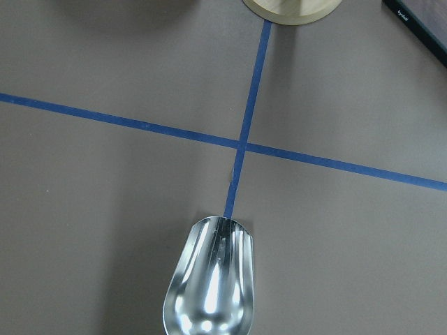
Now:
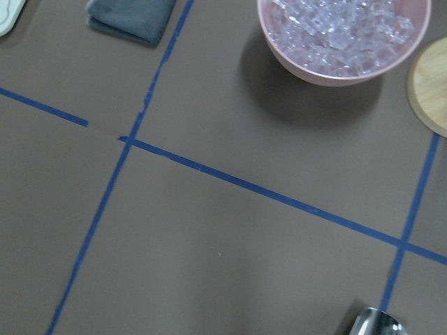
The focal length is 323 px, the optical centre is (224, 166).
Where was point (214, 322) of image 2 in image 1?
[53, 261]
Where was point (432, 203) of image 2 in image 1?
[269, 97]
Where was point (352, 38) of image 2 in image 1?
out of view
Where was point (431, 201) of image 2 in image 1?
[268, 95]
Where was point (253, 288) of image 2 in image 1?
[90, 219]
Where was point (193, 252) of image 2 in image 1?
[19, 193]
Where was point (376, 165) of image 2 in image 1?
[207, 65]
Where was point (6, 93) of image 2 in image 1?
out of view
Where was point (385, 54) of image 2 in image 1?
out of view
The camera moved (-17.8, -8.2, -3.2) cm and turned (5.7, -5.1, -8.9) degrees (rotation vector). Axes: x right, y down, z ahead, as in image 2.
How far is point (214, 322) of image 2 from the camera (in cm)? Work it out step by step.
Same point in image 1: (53, 261)
Lens distortion: small
With the camera's turn undone = (53, 261) rotated by (-5.7, 5.1, 8.9) degrees = (69, 266)
Parallax in x = 69 − 214 = -145 px
Pixels from centre = 69 − 224 = -155 px
Depth = (focal length × move right − pixels from centre × move ahead) / parallax = (323 × (-17.8) − (-155) × (-3.2)) / (-145) = (-5749.4 − 496) / (-145) = -6245.4 / (-145) = 43.1 cm
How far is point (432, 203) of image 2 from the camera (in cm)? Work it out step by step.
Same point in image 1: (269, 97)
Lens distortion: small
With the camera's turn undone = (269, 97) rotated by (-5.7, 5.1, 8.9) degrees = (306, 139)
Parallax in x = 306 − 432 = -126 px
Pixels from centre = 306 − 224 = 82 px
Depth = (focal length × move right − pixels from centre × move ahead) / parallax = (323 × (-17.8) − 82 × (-3.2)) / (-126) = (-5749.4 − (-262.4)) / (-126) = -5487 / (-126) = 43.5 cm
